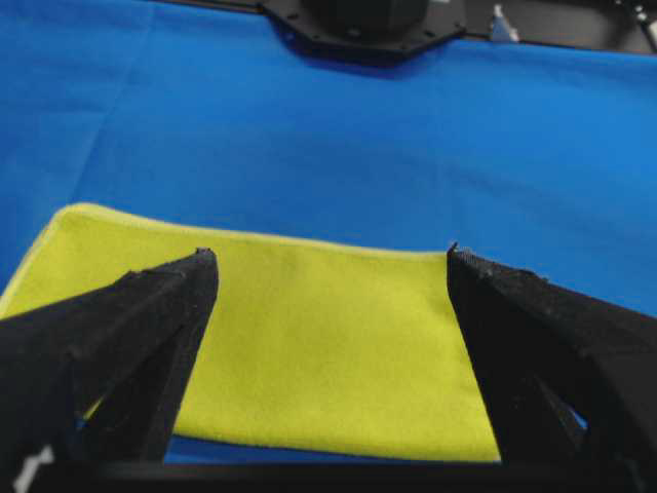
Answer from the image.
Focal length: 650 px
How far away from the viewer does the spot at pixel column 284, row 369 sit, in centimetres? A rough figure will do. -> 37 centimetres
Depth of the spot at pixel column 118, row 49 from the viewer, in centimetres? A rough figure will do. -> 61 centimetres
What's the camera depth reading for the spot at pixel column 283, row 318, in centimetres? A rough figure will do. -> 39 centimetres
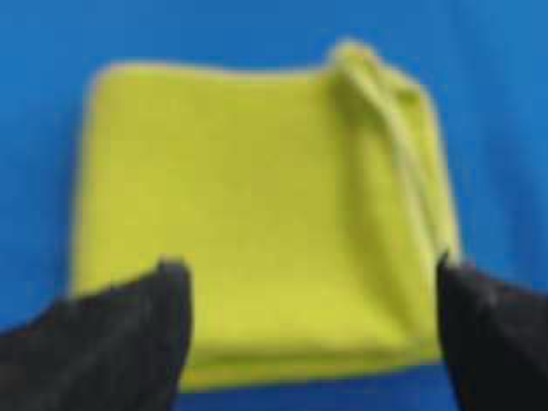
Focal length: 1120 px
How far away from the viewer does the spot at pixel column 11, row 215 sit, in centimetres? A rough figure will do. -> 46 centimetres
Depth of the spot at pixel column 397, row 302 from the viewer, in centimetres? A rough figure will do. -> 40 centimetres
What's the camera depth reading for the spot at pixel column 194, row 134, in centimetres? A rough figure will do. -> 46 centimetres
